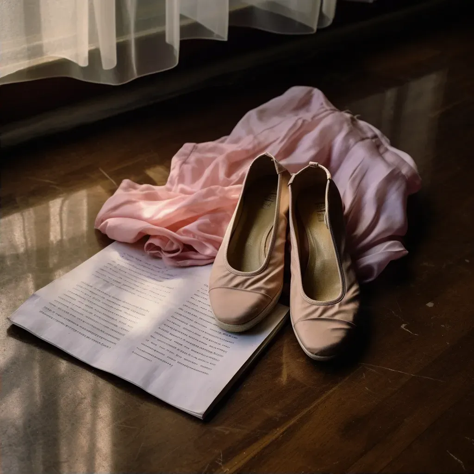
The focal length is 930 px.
1. Give me the width of the shoe toe cap at (322, 336), please. [m] Number only.
0.07
2. The shoe toe cap at (322, 336) and the pink chiffon fabric at (294, 145): which is further from the camera?
pink chiffon fabric
